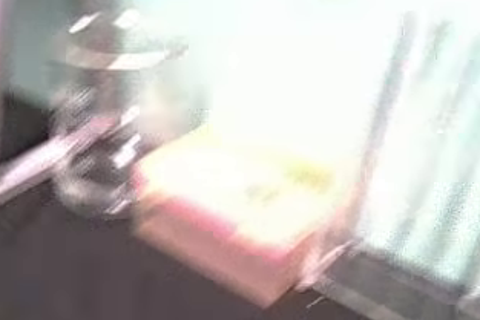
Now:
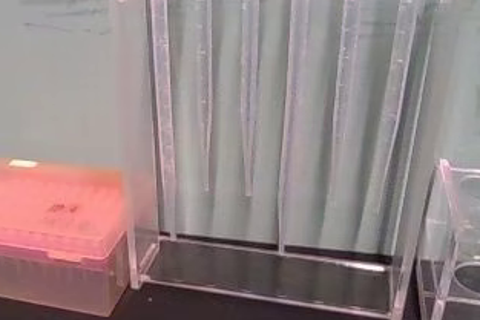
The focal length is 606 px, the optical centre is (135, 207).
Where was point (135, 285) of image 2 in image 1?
[301, 286]
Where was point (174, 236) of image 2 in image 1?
[355, 253]
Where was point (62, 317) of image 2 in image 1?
[224, 292]
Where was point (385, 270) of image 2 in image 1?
out of view
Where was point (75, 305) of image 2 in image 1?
[240, 286]
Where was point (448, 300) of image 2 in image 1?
out of view
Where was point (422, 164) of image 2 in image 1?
out of view
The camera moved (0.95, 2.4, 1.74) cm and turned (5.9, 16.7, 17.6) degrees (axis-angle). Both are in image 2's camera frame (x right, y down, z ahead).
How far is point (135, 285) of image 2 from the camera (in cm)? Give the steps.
In image 1: (301, 286)
Lens distortion: small
With the camera's turn undone = (301, 286) rotated by (-5.9, -16.7, -17.6) degrees = (149, 319)
Shift in y = 319 - 285 = 34 px
Pixels from centre = 319 - 207 = 112 px
Depth = (focal length · move down - pixels from centre · move ahead) / shift = (606 · 2.4 - 112 · 1.74) / 34 = (1454.4 - 194.88) / 34 = 1259.52 / 34 = 37.0 cm
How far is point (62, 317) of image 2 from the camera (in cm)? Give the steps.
In image 1: (224, 292)
Lens distortion: small
With the camera's turn undone = (224, 292) rotated by (-5.9, -16.7, -17.6) degrees = (80, 351)
Shift in y = 351 - 317 = 34 px
Pixels from centre = 351 - 207 = 144 px
Depth = (focal length · move down - pixels from centre · move ahead) / shift = (606 · 2.4 - 144 · 1.74) / 34 = (1454.4 - 250.56) / 34 = 1203.84 / 34 = 35.4 cm
